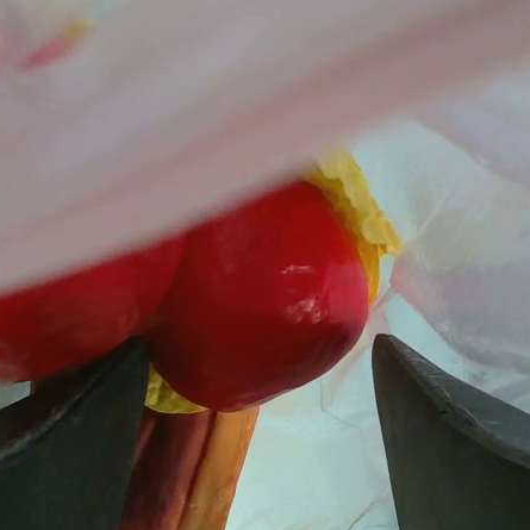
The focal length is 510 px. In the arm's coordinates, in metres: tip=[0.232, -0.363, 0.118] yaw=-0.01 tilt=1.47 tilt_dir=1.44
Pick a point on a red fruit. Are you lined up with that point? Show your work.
Red fruit: at (259, 322)
Going straight down, the gripper lands at: (259, 347)
Offset right in the picture: about -0.015 m
Offset up in the picture: about -0.001 m
Picture right, in the arm's axes = (cos(yaw), sin(yaw)) = (cos(-0.01), sin(-0.01)) = (1.000, -0.010)
Picture up, in the arm's axes = (-sin(yaw), cos(yaw)) = (0.010, 1.000)
Move = offset right * picture right + offset up * picture up = -0.015 * (1.000, -0.010) + (-0.001) * (0.010, 1.000) = (-0.015, -0.001) m
Target = tip + move = (0.232, -0.363) + (-0.015, -0.001) = (0.217, -0.364) m
Distance to move = sqrt((-0.015)^2 + (-0.001)^2) = 0.015 m
Lined up (within 0.02 m)? 0.015 < 0.02, so yes
